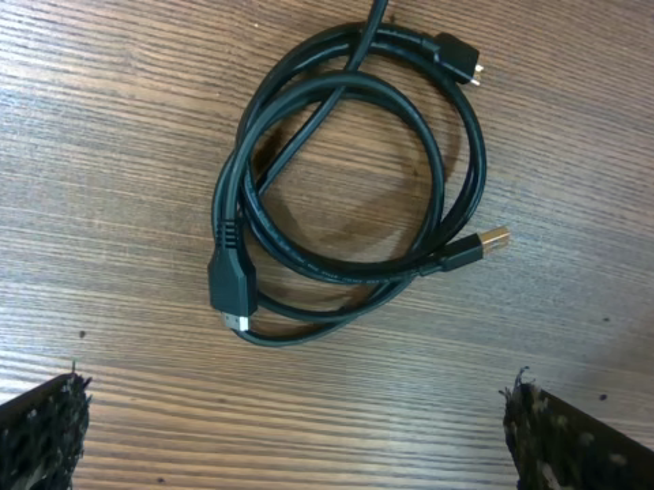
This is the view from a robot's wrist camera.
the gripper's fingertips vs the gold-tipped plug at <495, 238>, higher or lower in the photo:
Lower.
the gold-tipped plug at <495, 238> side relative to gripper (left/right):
Right.
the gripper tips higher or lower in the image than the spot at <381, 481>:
Higher.
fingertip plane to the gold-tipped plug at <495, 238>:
102 millimetres.
